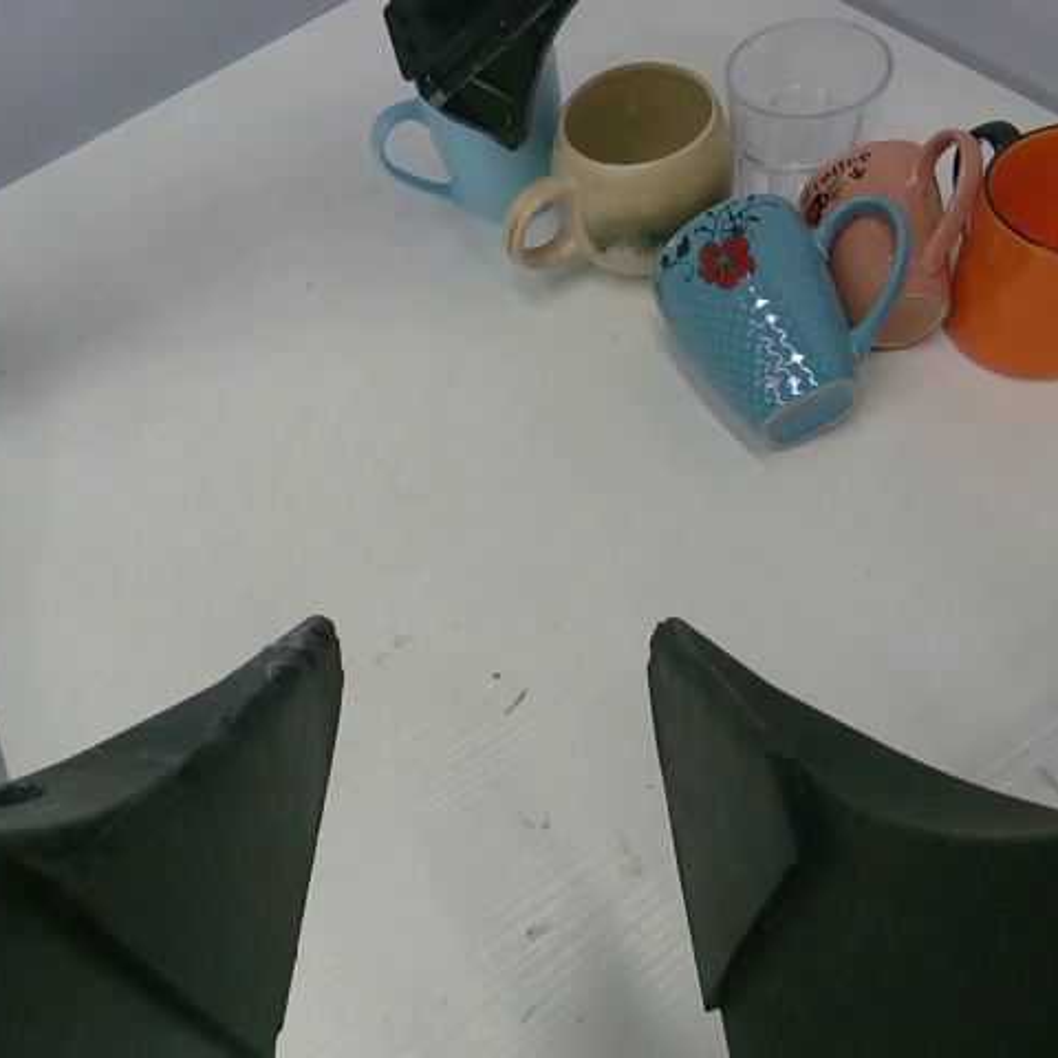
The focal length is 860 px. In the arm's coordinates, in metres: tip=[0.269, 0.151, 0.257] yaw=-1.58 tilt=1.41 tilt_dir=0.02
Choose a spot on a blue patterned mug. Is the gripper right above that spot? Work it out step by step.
Blue patterned mug: pixel (743, 285)
Spot straight below the gripper: (607, 867)
Gap right in the picture ≈ 0.085 m
Gap up in the picture ≈ 0.239 m
Picture right, in the arm's axes = (cos(yaw), sin(yaw)) = (cos(-1.58), sin(-1.58)) = (-0.009, -1.000)
Picture up, in the arm's axes = (-sin(yaw), cos(yaw)) = (1.000, -0.009)
Move = gap right × picture right + gap up × picture up = 0.085 × (-0.009, -1.000) + 0.239 × (1.000, -0.009) = (0.238, -0.087) m
Target = tip + move = (0.269, 0.151) + (0.238, -0.087) = (0.507, 0.064) m
Distance to move = √(0.238² + (-0.087)²) = 0.253 m
Lined up (within 0.02 m)? 0.253 ≥ 0.02, so no
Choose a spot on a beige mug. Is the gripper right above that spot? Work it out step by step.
Beige mug: pixel (679, 164)
Spot straight below the gripper: (607, 867)
Gap right in the picture ≈ 0.064 m
Gap up in the picture ≈ 0.319 m
Picture right, in the arm's axes = (cos(yaw), sin(yaw)) = (cos(-1.58), sin(-1.58)) = (-0.009, -1.000)
Picture up, in the arm's axes = (-sin(yaw), cos(yaw)) = (1.000, -0.009)
Move = gap right × picture right + gap up × picture up = 0.064 × (-0.009, -1.000) + 0.319 × (1.000, -0.009) = (0.318, -0.067) m
Target = tip + move = (0.269, 0.151) + (0.318, -0.067) = (0.587, 0.084) m
Distance to move = √(0.318² + (-0.067)²) = 0.325 m
Lined up (within 0.02 m)? 0.325 ≥ 0.02, so no
